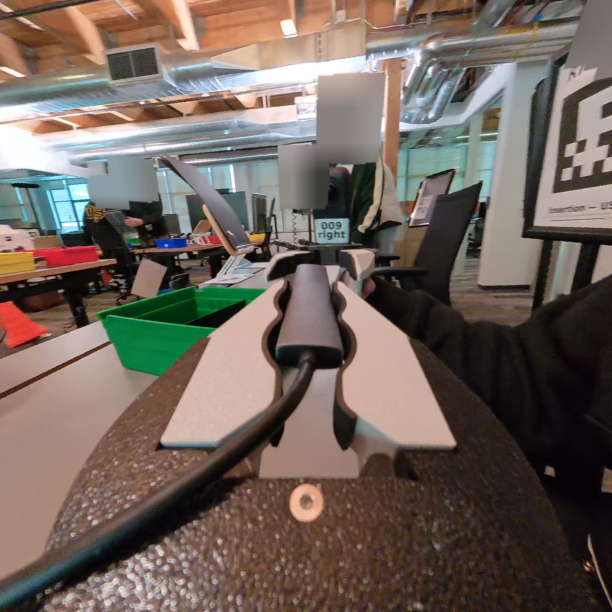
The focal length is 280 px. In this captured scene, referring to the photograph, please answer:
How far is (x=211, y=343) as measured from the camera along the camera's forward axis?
93 millimetres

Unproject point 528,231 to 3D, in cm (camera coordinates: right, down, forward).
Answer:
(45.5, -15.1, 56.8)

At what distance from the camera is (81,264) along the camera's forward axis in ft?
6.20

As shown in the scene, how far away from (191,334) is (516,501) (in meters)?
0.37

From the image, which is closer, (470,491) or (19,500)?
(470,491)

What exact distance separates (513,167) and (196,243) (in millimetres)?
4024

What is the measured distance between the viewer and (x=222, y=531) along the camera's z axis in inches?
1.78

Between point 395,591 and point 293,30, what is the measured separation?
4.49m

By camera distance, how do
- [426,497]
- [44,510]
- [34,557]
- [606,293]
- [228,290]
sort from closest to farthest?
1. [426,497]
2. [34,557]
3. [44,510]
4. [606,293]
5. [228,290]

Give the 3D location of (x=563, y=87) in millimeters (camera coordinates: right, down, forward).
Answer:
(438, -372, 479)

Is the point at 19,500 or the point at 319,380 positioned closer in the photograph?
the point at 19,500

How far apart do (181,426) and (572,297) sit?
15.68 inches

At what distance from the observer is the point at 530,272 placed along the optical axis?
11.685ft

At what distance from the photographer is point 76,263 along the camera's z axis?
191.5 cm

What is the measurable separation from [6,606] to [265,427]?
45 millimetres

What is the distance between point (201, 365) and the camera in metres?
0.08

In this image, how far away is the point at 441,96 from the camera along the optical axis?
3934mm

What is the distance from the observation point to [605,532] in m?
0.22

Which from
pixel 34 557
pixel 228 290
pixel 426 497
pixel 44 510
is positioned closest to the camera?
pixel 426 497

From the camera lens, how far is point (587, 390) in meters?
0.26

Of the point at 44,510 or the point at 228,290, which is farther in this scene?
the point at 228,290

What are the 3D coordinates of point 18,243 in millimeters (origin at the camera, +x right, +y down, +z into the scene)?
(-1990, -423, 1931)

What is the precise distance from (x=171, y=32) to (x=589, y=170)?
14.047ft
